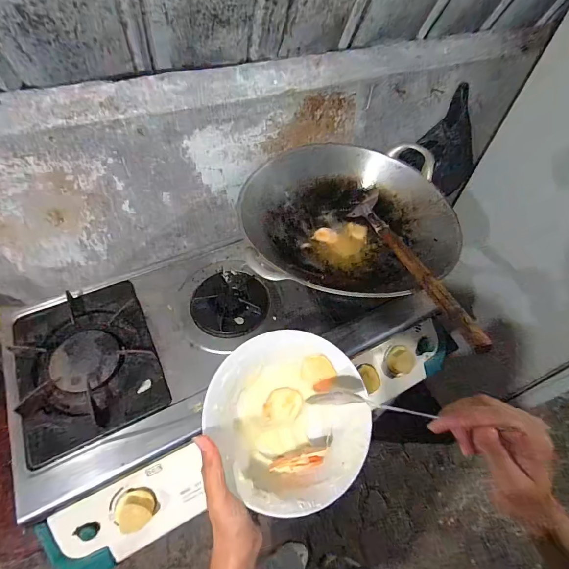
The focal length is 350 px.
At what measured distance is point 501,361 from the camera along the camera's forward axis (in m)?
1.052

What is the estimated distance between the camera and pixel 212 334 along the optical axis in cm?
60.7

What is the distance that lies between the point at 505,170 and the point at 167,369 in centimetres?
90.2

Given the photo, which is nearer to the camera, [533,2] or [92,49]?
[92,49]

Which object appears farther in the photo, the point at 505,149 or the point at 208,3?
the point at 505,149

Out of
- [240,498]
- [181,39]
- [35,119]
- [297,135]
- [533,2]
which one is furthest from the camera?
[533,2]

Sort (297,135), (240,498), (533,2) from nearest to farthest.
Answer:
(240,498) → (297,135) → (533,2)

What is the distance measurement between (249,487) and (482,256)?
95.3 cm

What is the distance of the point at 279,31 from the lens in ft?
2.046

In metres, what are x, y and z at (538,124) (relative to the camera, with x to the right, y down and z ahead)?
(0.562, -0.354, 0.743)

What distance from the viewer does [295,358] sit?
0.382m

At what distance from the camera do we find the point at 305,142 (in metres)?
0.704

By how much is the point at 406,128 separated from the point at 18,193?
30.66 inches

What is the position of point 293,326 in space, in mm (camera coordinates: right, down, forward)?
(16, 77, 630)

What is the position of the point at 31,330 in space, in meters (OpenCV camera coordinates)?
(-0.414, 0.076, 0.586)

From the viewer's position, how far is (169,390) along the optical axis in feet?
1.823

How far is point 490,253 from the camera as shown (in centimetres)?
97.3

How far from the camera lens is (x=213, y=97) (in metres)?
0.564

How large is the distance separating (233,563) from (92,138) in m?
0.566

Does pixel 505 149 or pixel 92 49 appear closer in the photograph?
pixel 92 49

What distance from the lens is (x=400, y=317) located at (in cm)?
64.5

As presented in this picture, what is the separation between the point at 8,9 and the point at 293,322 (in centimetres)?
57.6
